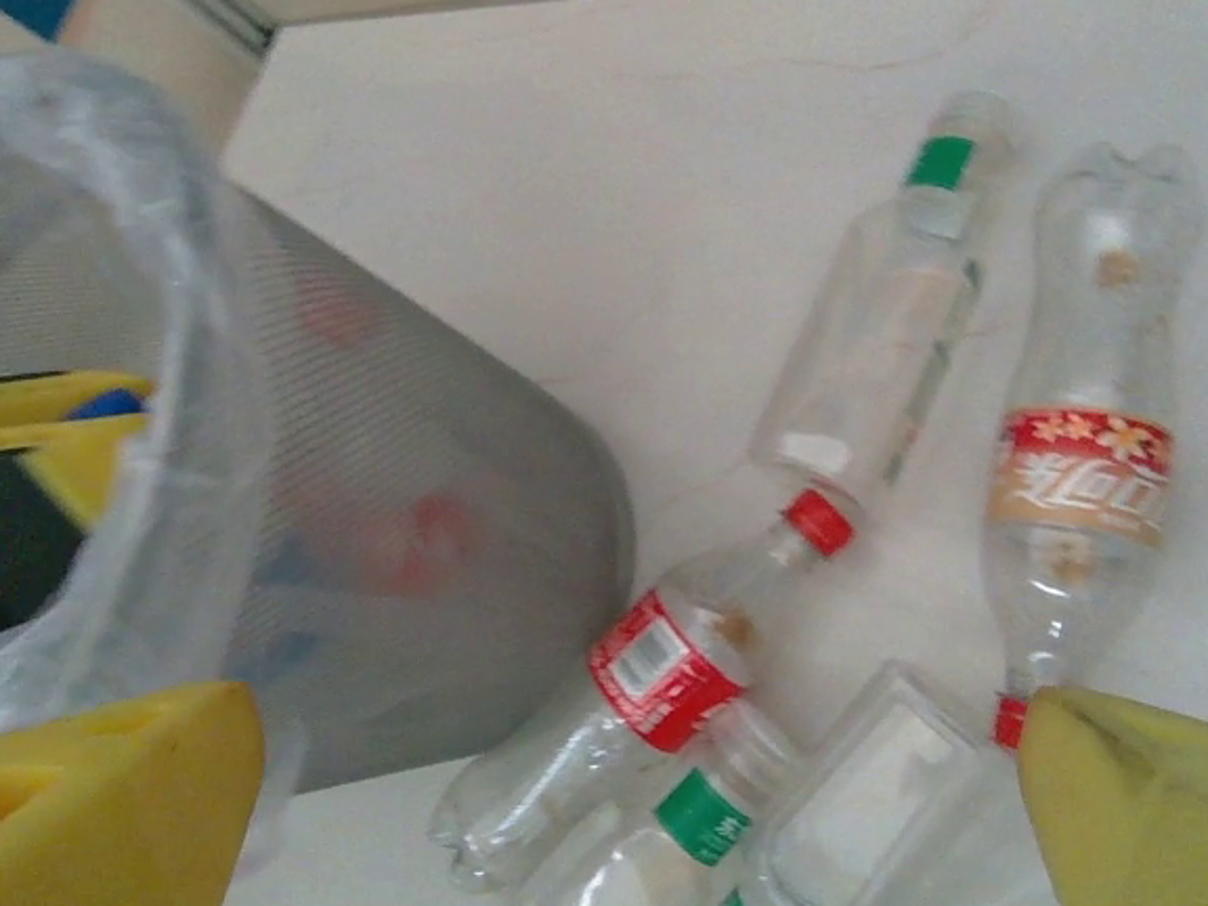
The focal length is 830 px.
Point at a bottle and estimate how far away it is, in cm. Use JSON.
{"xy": [672, 661], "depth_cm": 35.0}
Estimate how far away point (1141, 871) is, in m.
0.073
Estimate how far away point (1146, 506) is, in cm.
29.6
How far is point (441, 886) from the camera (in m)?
0.432
